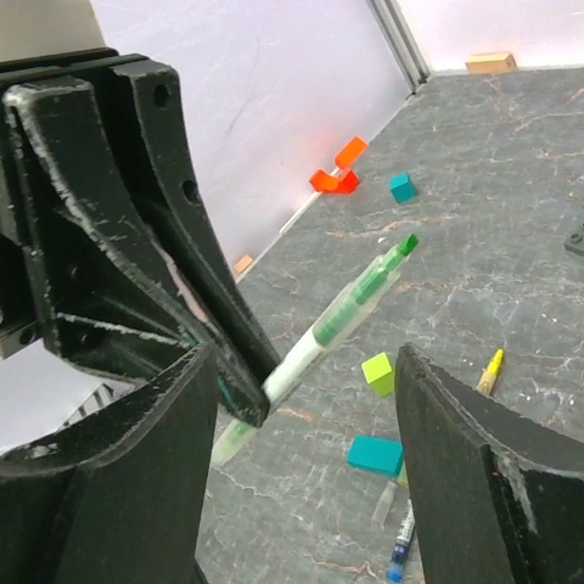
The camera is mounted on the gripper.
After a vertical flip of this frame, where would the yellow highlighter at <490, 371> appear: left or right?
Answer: right
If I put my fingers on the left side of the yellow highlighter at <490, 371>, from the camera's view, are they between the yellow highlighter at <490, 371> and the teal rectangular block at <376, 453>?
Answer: yes
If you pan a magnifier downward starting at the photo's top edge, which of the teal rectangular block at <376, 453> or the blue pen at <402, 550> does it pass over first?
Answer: the teal rectangular block
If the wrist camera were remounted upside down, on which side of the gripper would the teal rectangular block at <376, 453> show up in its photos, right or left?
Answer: left
